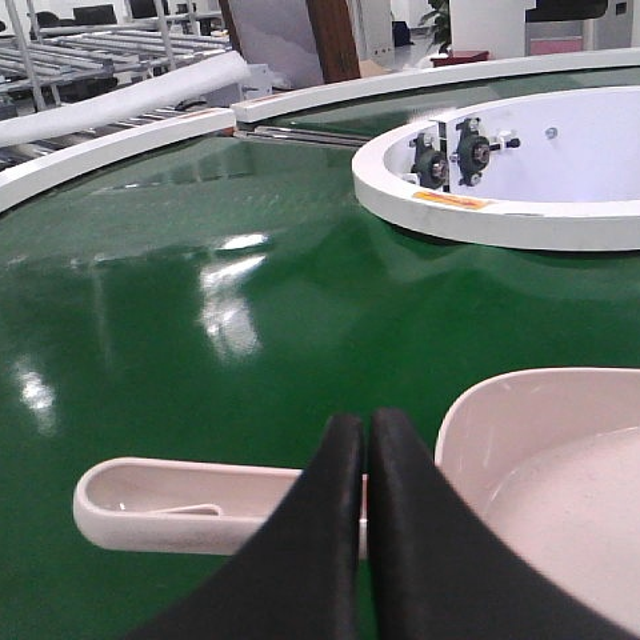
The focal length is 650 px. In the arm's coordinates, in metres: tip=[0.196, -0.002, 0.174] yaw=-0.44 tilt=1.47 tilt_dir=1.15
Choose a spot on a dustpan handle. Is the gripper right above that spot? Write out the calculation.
Dustpan handle: at (180, 504)
Going straight down, the gripper lands: below the image
Error right in the image ≈ -0.073 m
Error up in the image ≈ 0.077 m
Image right, in the arm's axes = (cos(yaw), sin(yaw)) = (cos(-0.44), sin(-0.44)) = (0.905, -0.426)
Image up, in the arm's axes = (-sin(yaw), cos(yaw)) = (0.426, 0.905)
Move = error right * image right + error up * image up = -0.073 * (0.905, -0.426) + 0.077 * (0.426, 0.905) = (-0.033, 0.101) m
Goal = tip + move = (0.196, -0.002) + (-0.033, 0.101) = (0.163, 0.099) m
Length of the move = sqrt((-0.033)^2 + 0.101^2) = 0.106 m
Lined up (within 0.02 m)? 0.106 >= 0.02, so no
